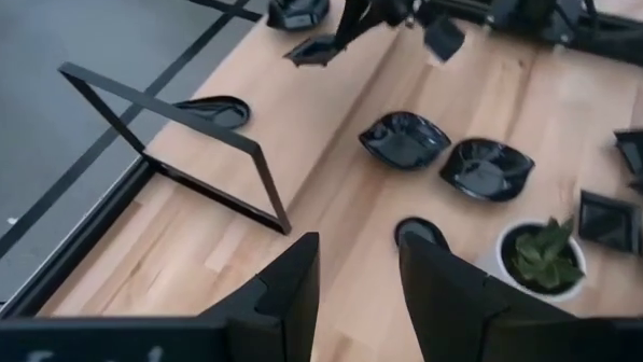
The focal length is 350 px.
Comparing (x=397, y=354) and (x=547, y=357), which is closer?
(x=547, y=357)

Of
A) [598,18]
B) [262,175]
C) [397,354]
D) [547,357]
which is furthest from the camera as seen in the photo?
[598,18]

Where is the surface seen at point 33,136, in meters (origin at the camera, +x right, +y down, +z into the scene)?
(-1.310, -0.203, 1.611)

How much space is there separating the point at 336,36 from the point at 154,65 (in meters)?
1.72

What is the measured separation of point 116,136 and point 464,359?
5.883 ft

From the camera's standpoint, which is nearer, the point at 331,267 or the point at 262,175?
the point at 262,175

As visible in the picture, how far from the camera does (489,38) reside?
0.54m

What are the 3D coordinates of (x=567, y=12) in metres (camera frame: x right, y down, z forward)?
(0.357, -0.245, 0.499)

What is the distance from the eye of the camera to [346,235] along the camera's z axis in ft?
1.31

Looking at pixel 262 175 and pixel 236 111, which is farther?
pixel 236 111

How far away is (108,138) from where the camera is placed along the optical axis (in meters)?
1.57

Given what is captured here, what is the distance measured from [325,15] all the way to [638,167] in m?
0.44

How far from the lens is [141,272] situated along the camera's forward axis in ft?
1.30

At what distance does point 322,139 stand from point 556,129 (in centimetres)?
30.9

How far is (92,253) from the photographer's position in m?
0.41

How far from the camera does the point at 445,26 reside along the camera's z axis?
30.4 cm

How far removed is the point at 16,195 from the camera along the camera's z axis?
4.778 ft

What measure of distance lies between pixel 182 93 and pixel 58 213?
2.387 ft

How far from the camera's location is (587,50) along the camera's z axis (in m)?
0.50

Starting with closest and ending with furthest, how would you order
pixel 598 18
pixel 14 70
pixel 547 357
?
1. pixel 547 357
2. pixel 598 18
3. pixel 14 70

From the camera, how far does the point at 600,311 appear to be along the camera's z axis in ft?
1.10

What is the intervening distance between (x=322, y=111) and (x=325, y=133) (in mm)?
33

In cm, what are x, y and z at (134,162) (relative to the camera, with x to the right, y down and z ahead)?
(-23.8, -2.4, 44.7)
